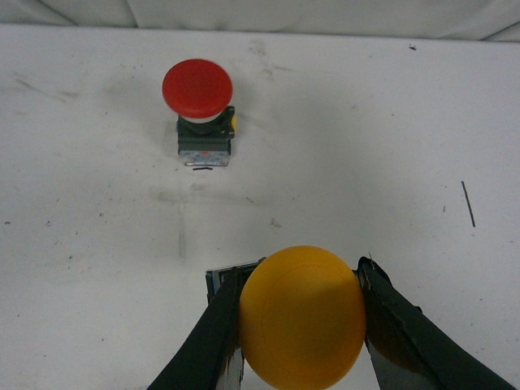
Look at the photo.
If the small yellow-capped push button seen at (302, 306) and the red button seen at (197, 88) were towed in a line straight toward the camera, would the small yellow-capped push button seen at (302, 306) be in front?
Answer:
yes
Suppose a tracker confused the two and placed the small yellow-capped push button seen at (302, 306) at the red button seen at (197, 88)'s location. In the image, is its error toward the right or left?
Answer:
left
Stretching a string straight from the camera to each, which of the red button seen at (197, 88) or the small yellow-capped push button seen at (302, 306) needs more string?
Answer:
the red button
Does nudging the red button seen at (197, 88) on its right side, as the camera sees it, move it farther or closer, relative to the small yellow-capped push button seen at (302, 306)?
Answer:
farther
